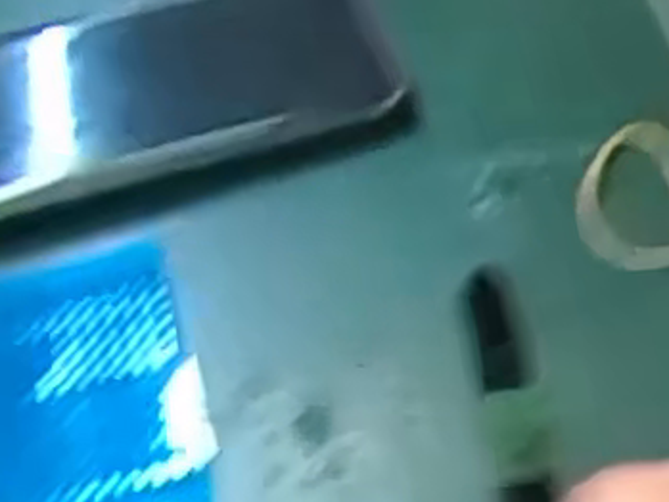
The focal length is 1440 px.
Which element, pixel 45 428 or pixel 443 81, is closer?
pixel 45 428

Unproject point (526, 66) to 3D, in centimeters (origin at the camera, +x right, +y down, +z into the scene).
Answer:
(5.6, -5.4, 41.4)

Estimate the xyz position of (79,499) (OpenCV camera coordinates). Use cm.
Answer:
(-5.8, 5.7, 33.2)

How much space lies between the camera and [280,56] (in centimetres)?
40.4

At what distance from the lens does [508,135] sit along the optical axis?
394 millimetres

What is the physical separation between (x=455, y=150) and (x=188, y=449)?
4.50 inches

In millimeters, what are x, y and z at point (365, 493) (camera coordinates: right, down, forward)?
(7, 55, 325)

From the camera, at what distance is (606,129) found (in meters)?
0.393

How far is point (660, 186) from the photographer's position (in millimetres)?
373

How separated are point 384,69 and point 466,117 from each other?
0.094 ft

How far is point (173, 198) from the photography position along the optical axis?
38.5 cm

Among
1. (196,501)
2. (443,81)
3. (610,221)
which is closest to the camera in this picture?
(196,501)

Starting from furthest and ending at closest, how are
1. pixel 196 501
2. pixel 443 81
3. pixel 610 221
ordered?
pixel 443 81
pixel 610 221
pixel 196 501

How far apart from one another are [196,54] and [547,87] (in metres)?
0.100

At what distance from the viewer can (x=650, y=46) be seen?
420 mm

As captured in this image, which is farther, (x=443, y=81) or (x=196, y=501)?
(x=443, y=81)

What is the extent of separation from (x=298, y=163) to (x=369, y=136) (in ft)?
0.069

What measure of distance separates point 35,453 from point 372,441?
7.9 centimetres

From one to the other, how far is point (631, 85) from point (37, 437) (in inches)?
7.45

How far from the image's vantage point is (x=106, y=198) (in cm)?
38.2

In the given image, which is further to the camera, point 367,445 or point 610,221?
point 610,221

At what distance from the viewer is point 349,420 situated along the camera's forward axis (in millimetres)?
338

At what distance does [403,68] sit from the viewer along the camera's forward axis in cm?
41.1
